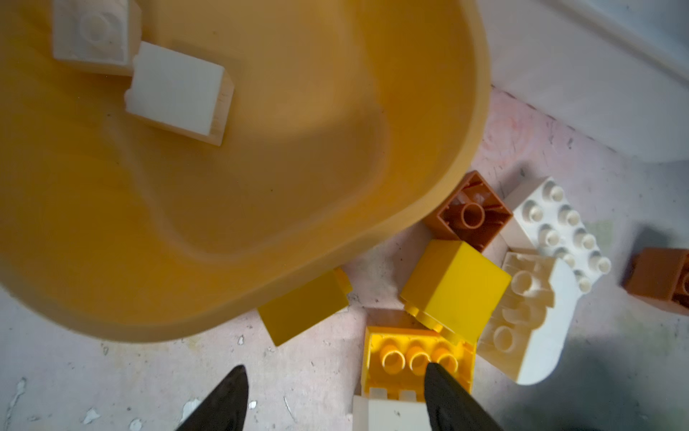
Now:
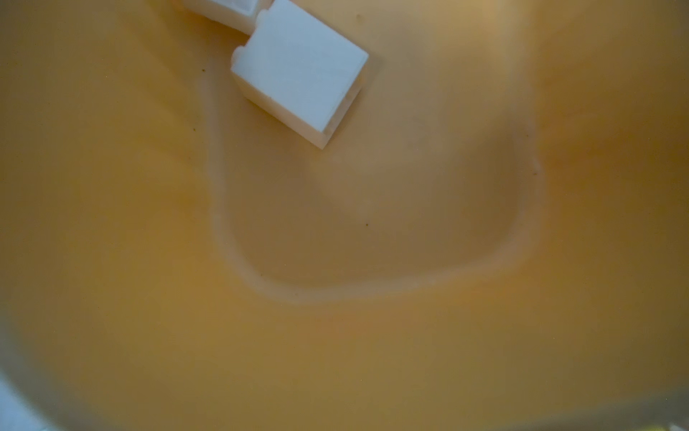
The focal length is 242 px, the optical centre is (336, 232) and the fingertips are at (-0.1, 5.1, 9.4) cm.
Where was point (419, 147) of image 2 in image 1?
[293, 120]
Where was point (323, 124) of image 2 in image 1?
[208, 128]
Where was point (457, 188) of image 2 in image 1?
[329, 142]
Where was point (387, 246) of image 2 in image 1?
[289, 200]
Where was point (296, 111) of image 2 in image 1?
[184, 125]
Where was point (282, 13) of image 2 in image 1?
[149, 54]
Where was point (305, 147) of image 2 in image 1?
[208, 148]
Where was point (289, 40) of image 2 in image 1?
[161, 73]
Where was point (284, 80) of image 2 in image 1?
[168, 105]
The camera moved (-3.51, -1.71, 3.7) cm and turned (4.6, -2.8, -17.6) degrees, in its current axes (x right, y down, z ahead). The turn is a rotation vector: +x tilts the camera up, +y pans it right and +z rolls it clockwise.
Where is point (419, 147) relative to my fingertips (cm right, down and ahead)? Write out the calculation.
In image 1: (293, 120)
Lens distortion: small
With the camera's turn undone = (293, 120) rotated by (-4.6, 2.8, 17.6) degrees = (338, 137)
Shift in x = 338 - 419 = -81 px
Pixels from centre = 338 - 336 = 2 px
Depth = (focal length * move right - pixels from centre * move ahead) / shift = (242 * (-3.51) - 2 * 3.7) / (-81) = (-849.42 - 7.4) / (-81) = -856.82 / (-81) = 10.6 cm
Right of the camera: about 3.6 cm
Down from the camera: about -3.5 cm
Offset = (right, down, depth) - fingertips = (3.6, -3.5, 10.6) - (-0.1, 5.1, 9.4) = (3.7, -8.6, 1.2) cm
Between the fingers? no
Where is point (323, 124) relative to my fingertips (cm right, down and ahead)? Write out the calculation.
In image 1: (208, 128)
Lens distortion: small
With the camera's turn undone = (208, 128) rotated by (-4.6, 2.8, 17.6) degrees = (259, 122)
Shift in x = 259 - 323 = -64 px
Pixels from centre = 259 - 336 = -77 px
Depth = (focal length * move right - pixels from centre * move ahead) / shift = (242 * (-3.51) - (-77) * 3.7) / (-64) = (-849.42 - (-284.9)) / (-64) = -564.52 / (-64) = 8.8 cm
Right of the camera: about -0.5 cm
Down from the camera: about -3.7 cm
Offset = (right, down, depth) - fingertips = (-0.5, -3.7, 8.8) - (-0.1, 5.1, 9.4) = (-0.4, -8.8, -0.6) cm
Between the fingers? no
